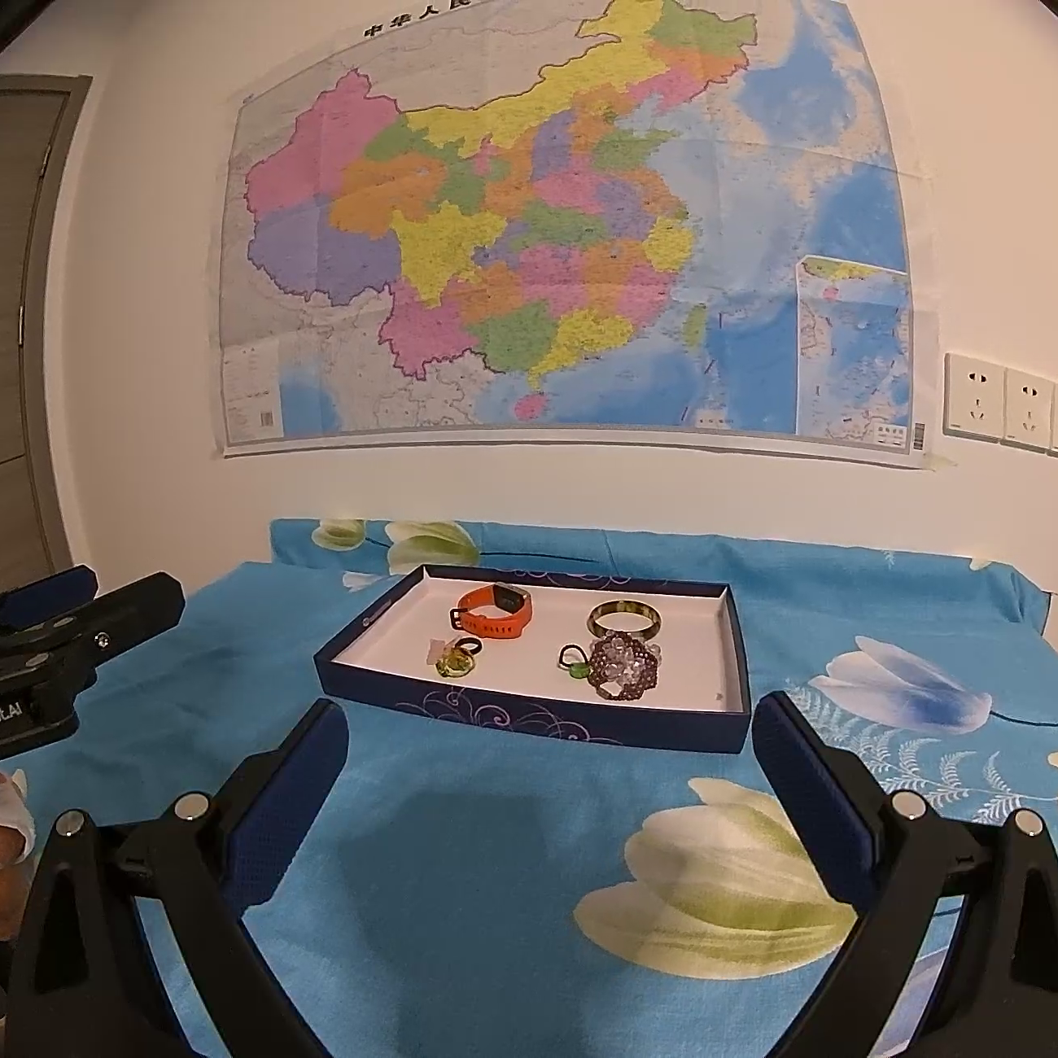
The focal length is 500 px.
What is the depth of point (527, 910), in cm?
18.4
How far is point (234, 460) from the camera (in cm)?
64.6
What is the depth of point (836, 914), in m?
0.155
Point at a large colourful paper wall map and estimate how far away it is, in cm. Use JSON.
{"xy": [505, 215], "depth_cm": 43.5}
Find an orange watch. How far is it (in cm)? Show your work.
Position in the image: (501, 596)
Edge pixels: (451, 611), (531, 611)
Span in the image = 531 - 451 = 80 px
Physical span ≈ 6.9 cm
Depth = focal length × physical span / span in the image = 500 × 6.9 / 80 = 43.1 cm
